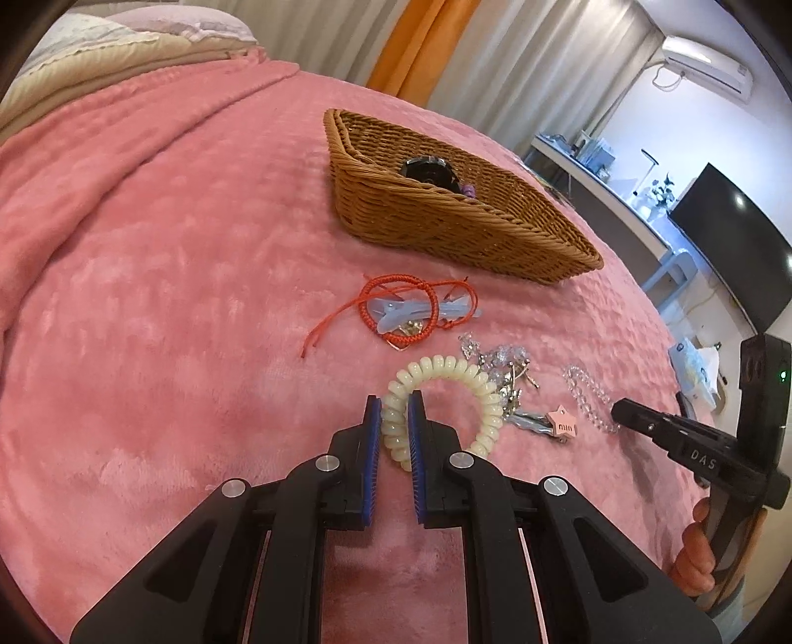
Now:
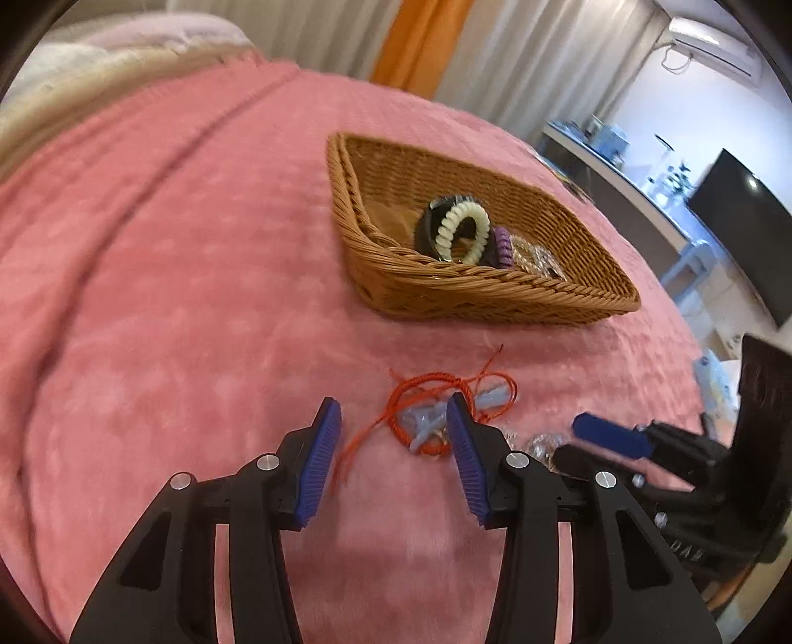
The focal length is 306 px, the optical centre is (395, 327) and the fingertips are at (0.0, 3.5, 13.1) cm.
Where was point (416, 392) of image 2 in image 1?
[385, 289]
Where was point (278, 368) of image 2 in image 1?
[268, 261]
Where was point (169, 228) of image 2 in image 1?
[182, 170]
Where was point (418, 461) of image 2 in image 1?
[384, 348]
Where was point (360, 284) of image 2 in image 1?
[343, 215]
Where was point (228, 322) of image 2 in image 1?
[231, 229]
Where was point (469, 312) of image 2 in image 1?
[437, 248]
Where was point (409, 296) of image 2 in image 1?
[383, 212]
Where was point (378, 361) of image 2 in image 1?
[354, 268]
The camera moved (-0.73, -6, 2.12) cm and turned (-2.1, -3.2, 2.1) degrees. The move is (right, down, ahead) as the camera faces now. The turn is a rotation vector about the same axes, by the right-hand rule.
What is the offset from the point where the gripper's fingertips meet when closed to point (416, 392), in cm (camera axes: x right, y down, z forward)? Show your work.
Match in image 1: (385, 289)
Lens distortion: small
Without the rotation = (385, 289) rotated by (2.1, 3.2, -2.1) degrees = (400, 278)
Parallax in y = 278 - 392 = -114 px
Pixels from centre = 278 - 327 = -49 px
Depth = (focal length · move down - pixels from centre · move ahead) / parallax = (306 · (-6) - (-49) · 2.12) / (-114) = (-1836 - (-103.88)) / (-114) = -1732.12 / (-114) = 15.2 cm
Right of the camera = (x - centre x) · depth / focal length = (416 - 395) · 15.2 / 306 = 1.0 cm
Down from the camera = (y - centre y) · depth / focal length = (392 - 327) · 15.2 / 306 = 3.2 cm
From the fingertips = (right, down, depth) - fingertips = (1.0, 3.2, 15.2) - (0.0, 3.5, 13.1) = (1.0, -0.3, 2.1) cm
Is that point where the fingertips would close? no
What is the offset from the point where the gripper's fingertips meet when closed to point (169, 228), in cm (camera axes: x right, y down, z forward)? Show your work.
Match in image 1: (182, 170)
Lens distortion: too large to triangulate
Estimated depth ≈ 16.5 cm
Right of the camera ≈ -16.2 cm
Down from the camera ≈ -7.1 cm
From the fingertips = (right, down, depth) - fingertips = (-16.2, -7.1, 16.5) - (0.0, 3.5, 13.1) = (-16.2, -10.6, 3.4) cm
Is that point where the fingertips would close? no
